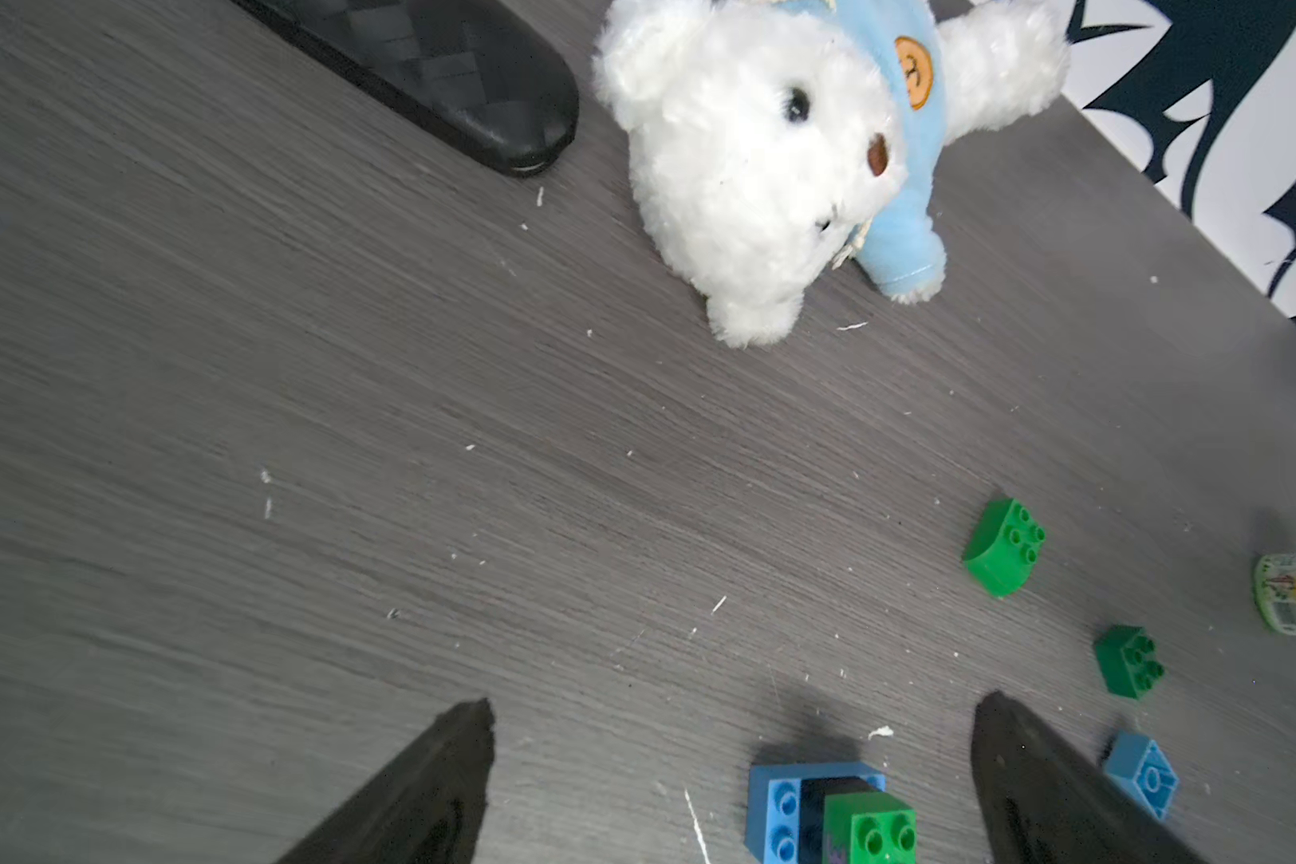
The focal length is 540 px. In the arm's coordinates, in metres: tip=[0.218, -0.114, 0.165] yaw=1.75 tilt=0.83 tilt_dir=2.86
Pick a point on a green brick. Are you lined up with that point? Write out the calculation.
Green brick: pixel (869, 822)
Spot straight below the gripper: (572, 645)
Offset right in the image ≈ 0.105 m
Offset up in the image ≈ -0.060 m
Image right, in the arm's axes = (cos(yaw), sin(yaw)) = (cos(1.75), sin(1.75)) = (-0.178, 0.984)
Image up, in the arm's axes = (-sin(yaw), cos(yaw)) = (-0.984, -0.178)
Move = offset right × image right + offset up × image up = 0.105 × (-0.178, 0.984) + (-0.060) × (-0.984, -0.178) = (0.040, 0.114) m
Target = tip + move = (0.218, -0.114) + (0.040, 0.114) = (0.258, 0.000) m
Distance to move = √(0.040² + 0.114²) = 0.121 m
Lined up (within 0.02 m)? 0.121 ≥ 0.02, so no
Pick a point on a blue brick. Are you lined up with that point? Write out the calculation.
Blue brick: pixel (1136, 765)
Spot straight below the gripper: (572, 645)
Offset right in the image ≈ 0.336 m
Offset up in the image ≈ -0.079 m
Image right, in the arm's axes = (cos(yaw), sin(yaw)) = (cos(1.75), sin(1.75)) = (-0.178, 0.984)
Image up, in the arm's axes = (-sin(yaw), cos(yaw)) = (-0.984, -0.178)
Move = offset right × image right + offset up × image up = 0.336 × (-0.178, 0.984) + (-0.079) × (-0.984, -0.178) = (0.018, 0.345) m
Target = tip + move = (0.218, -0.114) + (0.018, 0.345) = (0.236, 0.231) m
Distance to move = √(0.018² + 0.345²) = 0.345 m
Lined up (within 0.02 m)? 0.345 ≥ 0.02, so no
